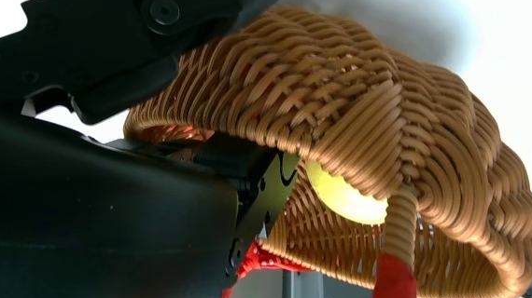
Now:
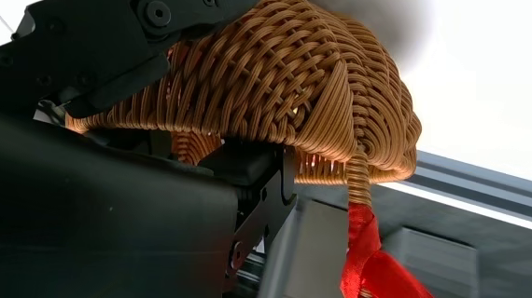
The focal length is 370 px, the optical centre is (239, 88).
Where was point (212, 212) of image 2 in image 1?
on the gripper
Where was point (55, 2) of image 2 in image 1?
on the gripper
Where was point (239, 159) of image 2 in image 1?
on the gripper
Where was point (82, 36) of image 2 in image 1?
on the gripper
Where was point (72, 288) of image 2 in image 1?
on the gripper
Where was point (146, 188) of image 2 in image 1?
on the gripper
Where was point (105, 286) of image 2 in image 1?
on the gripper
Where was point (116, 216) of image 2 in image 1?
on the gripper
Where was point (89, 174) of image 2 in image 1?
on the gripper
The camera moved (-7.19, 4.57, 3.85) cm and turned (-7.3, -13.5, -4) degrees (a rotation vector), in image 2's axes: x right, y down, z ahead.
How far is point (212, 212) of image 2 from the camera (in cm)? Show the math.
Same point in image 1: it moves with the camera, so can't triangulate
Depth ≈ 8.3 cm
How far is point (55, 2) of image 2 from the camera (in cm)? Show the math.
Same point in image 1: it moves with the camera, so can't triangulate
Depth ≈ 7.3 cm
